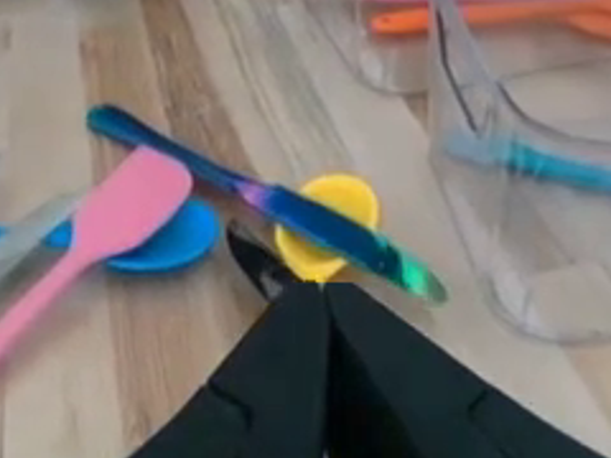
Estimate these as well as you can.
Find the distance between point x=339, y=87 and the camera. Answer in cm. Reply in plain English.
47.7 cm or so.
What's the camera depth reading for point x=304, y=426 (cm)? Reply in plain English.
Somewhere near 6.9 cm.
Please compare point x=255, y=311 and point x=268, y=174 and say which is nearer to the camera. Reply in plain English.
The nearer one is point x=255, y=311.
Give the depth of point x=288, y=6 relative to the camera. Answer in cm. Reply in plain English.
I'd say 54.9 cm.
